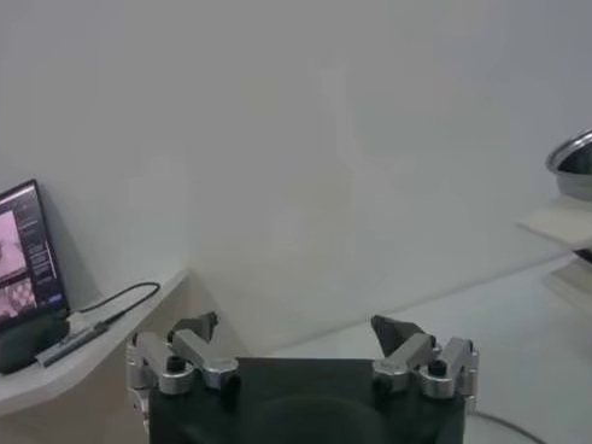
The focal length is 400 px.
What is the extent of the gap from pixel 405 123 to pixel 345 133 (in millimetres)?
96

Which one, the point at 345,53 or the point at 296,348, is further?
the point at 296,348

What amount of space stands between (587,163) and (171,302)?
656mm

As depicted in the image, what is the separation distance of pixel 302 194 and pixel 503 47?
0.375 meters

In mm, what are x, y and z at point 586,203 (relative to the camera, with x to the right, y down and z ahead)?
(218, -14, 306)

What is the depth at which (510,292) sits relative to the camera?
23.68 inches

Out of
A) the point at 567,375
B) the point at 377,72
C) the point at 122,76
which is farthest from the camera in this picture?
the point at 122,76

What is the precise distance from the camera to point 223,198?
69.7cm

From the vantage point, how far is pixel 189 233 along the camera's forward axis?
71.4 centimetres

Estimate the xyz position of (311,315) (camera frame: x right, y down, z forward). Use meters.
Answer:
(0.027, 0.166, 0.707)

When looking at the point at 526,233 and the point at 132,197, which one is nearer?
the point at 526,233

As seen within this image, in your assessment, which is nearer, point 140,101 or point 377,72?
point 377,72

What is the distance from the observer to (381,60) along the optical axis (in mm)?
631

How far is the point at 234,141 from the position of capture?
0.679 m

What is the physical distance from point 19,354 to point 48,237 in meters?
0.310

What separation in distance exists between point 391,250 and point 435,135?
197mm

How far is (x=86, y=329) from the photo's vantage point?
48.9cm

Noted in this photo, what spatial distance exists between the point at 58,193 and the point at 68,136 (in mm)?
109

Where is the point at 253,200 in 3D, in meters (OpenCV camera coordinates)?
(-0.074, -0.036, 0.691)

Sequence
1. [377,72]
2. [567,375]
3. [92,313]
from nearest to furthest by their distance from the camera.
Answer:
1. [567,375]
2. [92,313]
3. [377,72]

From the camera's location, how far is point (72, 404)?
80.1 cm

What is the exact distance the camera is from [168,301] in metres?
0.740

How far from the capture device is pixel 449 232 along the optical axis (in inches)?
25.94
